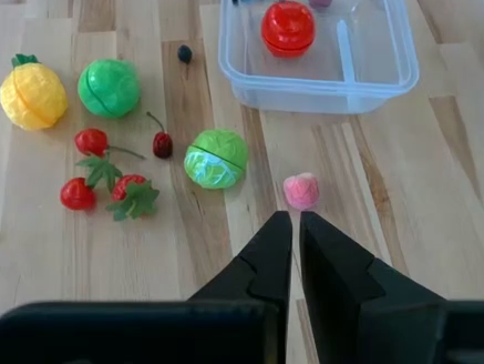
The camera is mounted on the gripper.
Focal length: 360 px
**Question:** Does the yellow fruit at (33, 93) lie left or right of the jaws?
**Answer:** Left!

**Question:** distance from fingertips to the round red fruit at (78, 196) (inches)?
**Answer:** The gap is 9.4 in.

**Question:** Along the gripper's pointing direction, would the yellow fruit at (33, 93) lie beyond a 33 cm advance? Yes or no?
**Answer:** no

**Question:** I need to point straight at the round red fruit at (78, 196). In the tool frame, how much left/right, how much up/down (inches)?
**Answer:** Move 6.4 in to the left and 2.5 in down.

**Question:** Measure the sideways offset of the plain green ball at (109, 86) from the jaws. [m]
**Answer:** From here, 0.145 m to the left.

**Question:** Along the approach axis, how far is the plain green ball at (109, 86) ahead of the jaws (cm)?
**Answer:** That'd be 20.9 cm.

